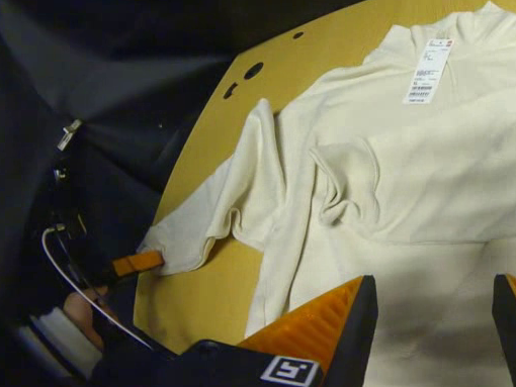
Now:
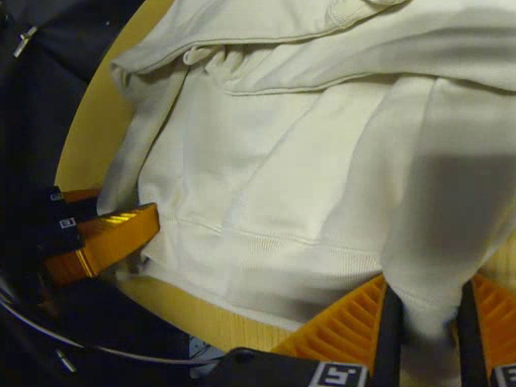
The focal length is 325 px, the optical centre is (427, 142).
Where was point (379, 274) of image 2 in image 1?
out of view
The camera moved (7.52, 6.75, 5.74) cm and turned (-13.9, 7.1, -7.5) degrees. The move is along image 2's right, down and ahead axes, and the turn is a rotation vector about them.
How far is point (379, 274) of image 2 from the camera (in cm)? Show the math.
In image 1: out of view, so can't triangulate
Depth ≈ 14.0 cm
